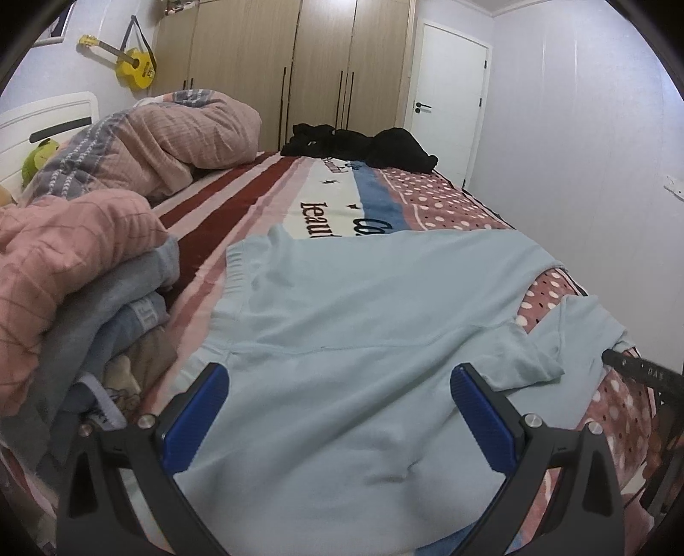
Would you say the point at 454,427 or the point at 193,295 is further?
the point at 193,295

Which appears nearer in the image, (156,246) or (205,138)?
(156,246)

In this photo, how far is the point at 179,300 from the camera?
0.765 ft

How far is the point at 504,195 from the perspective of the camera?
1.970m

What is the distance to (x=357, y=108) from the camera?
5.420 feet

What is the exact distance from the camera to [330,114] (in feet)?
5.490

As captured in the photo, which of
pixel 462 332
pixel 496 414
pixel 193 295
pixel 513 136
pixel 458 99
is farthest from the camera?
pixel 458 99

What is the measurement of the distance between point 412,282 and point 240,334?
0.631 ft

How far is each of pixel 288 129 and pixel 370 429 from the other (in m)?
2.077

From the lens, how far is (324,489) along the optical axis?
0.120 meters

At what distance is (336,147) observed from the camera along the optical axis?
1002mm

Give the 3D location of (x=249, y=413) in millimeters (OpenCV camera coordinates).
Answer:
(-59, 82, 150)

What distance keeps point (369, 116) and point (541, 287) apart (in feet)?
6.256

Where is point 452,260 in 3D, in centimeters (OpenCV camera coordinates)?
(15.8, -3.9, 34.5)

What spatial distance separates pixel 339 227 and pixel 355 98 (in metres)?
1.779

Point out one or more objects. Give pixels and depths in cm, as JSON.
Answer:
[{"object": "pink quilt", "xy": [171, 137], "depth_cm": 49.0}]

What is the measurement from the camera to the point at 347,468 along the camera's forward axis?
132mm

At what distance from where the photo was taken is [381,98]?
1606 millimetres
